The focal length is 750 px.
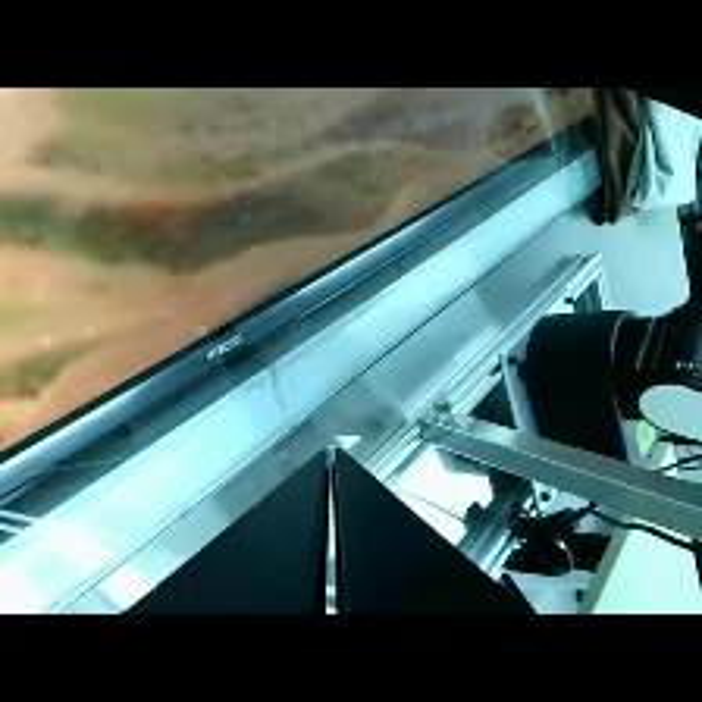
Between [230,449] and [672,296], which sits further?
[672,296]

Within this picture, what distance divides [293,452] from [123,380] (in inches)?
4.55

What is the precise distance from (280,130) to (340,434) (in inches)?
7.54

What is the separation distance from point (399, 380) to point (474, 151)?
0.235 m

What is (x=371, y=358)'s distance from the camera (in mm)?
503

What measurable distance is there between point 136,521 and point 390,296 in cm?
24.5

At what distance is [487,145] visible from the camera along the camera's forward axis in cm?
65.7

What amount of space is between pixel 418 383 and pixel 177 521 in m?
0.232

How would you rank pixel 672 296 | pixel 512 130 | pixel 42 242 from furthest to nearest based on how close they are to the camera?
pixel 672 296 > pixel 512 130 > pixel 42 242

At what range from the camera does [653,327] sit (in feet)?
1.963

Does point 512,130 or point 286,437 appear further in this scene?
point 512,130

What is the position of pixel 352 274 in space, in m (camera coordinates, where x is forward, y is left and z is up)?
(0.507, -0.017, 0.060)

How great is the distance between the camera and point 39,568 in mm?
320

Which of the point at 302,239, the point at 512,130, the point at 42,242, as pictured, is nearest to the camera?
the point at 42,242

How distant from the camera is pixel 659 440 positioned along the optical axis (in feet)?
2.199

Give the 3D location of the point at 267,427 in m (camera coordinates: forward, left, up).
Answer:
(0.426, 0.033, -0.037)

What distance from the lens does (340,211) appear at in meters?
0.502

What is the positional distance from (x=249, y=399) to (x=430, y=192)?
263mm

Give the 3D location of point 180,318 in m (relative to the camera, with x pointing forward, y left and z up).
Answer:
(0.400, 0.078, 0.024)

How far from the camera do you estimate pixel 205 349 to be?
0.412 m

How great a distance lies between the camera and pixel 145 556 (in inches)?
14.18

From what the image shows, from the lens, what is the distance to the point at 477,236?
61.9cm
